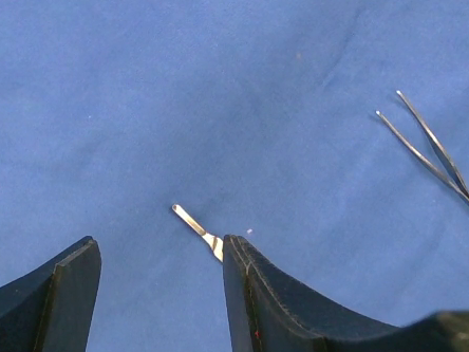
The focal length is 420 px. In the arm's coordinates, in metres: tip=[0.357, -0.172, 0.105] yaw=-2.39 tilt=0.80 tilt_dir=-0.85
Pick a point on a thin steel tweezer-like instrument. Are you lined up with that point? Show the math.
Thin steel tweezer-like instrument: at (456, 183)
Spot straight below the gripper: (162, 217)
Gap right in the picture ≈ 0.168 m
Gap up in the picture ≈ 0.018 m
Picture right, in the arm's axes = (cos(yaw), sin(yaw)) = (cos(-2.39), sin(-2.39)) = (-0.731, -0.683)
Picture up, in the arm's axes = (-sin(yaw), cos(yaw)) = (0.683, -0.731)
Move = gap right × picture right + gap up × picture up = 0.168 × (-0.731, -0.683) + 0.018 × (0.683, -0.731) = (-0.111, -0.128) m
Target = tip + move = (0.357, -0.172) + (-0.111, -0.128) = (0.246, -0.300) m
Distance to move = √((-0.111)² + (-0.128)²) = 0.169 m
Lined up (within 0.02 m)? 0.169 ≥ 0.02, so no
